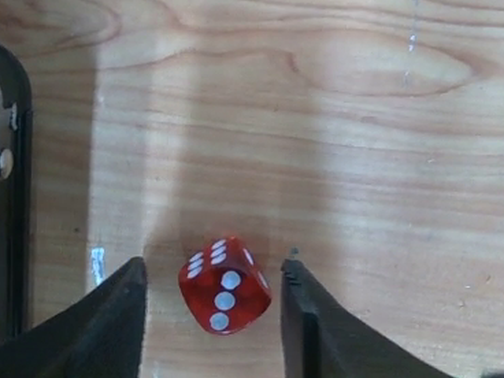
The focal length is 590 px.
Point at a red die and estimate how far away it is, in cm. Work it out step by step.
Pixel: (222, 281)
Endpoints: (189, 309), (257, 268)
Size in the image = √((257 − 189)² + (309 − 268)²) = 79 px
Real size ≈ 1.9 cm
Depth = focal length × real size ÷ size in the image = 590 × 1.9 ÷ 79 = 14.2 cm
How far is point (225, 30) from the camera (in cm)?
13.8
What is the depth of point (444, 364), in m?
0.164
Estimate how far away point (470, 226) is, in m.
0.153
